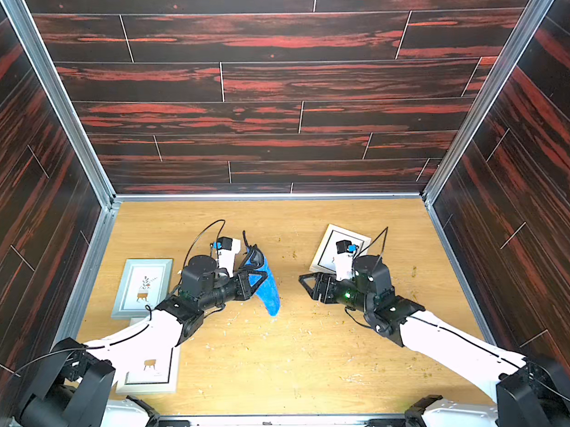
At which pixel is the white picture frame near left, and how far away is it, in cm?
(159, 371), 83.9 cm
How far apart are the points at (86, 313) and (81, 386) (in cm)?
58.5
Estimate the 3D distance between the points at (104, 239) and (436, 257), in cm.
108.9
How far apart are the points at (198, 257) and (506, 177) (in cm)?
82.1
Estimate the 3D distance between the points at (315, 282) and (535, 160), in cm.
59.7
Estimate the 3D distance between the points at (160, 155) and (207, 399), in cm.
75.0
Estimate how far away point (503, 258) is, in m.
0.896
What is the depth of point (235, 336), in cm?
91.0
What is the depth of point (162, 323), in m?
0.589
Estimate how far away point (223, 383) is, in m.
0.835
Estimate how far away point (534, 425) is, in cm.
40.8
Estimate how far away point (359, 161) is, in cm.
113.6
